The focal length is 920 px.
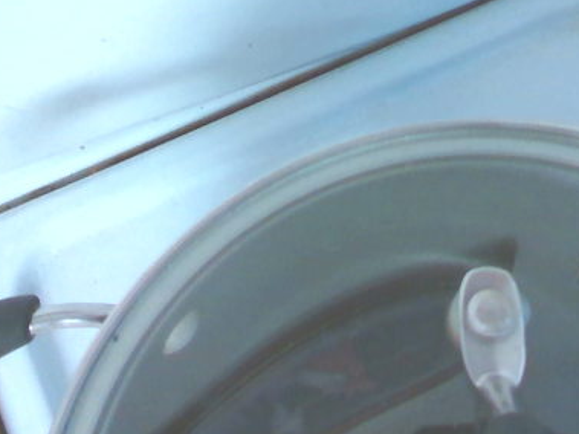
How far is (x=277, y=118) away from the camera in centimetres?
30.8

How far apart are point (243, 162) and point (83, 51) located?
0.075 meters

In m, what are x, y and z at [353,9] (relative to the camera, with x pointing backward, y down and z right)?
(-0.279, -0.063, 0.020)

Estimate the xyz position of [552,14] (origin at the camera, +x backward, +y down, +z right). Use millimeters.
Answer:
(-310, -69, 89)

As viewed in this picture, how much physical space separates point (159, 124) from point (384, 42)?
0.080 meters

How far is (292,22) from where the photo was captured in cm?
27.2

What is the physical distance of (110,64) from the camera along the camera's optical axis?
0.845 feet

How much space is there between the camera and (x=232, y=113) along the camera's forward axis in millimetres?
309

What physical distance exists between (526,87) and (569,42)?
0.072 ft

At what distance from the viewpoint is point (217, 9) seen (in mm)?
254

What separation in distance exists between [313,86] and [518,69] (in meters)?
0.069

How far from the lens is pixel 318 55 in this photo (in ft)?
0.969

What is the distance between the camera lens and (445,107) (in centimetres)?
30.7

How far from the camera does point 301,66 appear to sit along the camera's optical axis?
30.1 cm

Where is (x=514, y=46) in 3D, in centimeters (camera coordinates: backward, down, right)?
(-30.9, -5.8, 7.6)

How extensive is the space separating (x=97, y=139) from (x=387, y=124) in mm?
94

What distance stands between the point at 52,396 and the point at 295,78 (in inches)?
5.00

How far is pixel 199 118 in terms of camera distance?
30.7 cm
